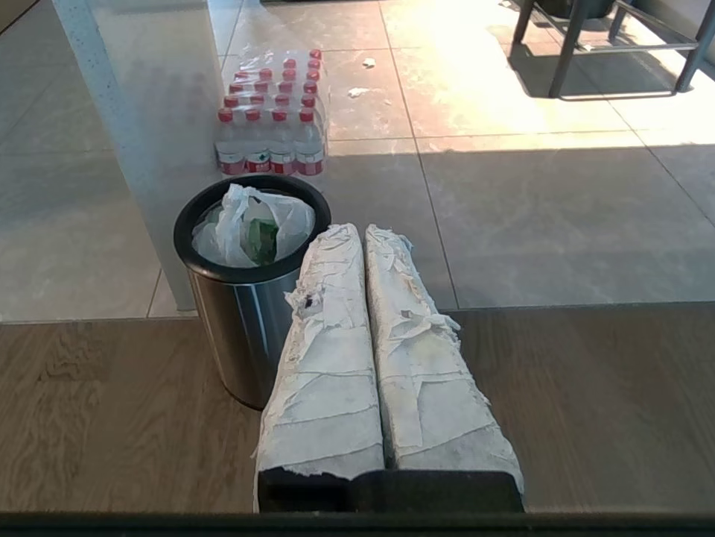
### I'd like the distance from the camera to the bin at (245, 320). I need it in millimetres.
615

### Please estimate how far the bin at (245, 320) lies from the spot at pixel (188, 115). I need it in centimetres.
49.9

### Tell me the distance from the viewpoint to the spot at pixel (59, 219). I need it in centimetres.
112.7

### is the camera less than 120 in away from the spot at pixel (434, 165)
Yes.

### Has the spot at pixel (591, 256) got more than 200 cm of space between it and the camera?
No.

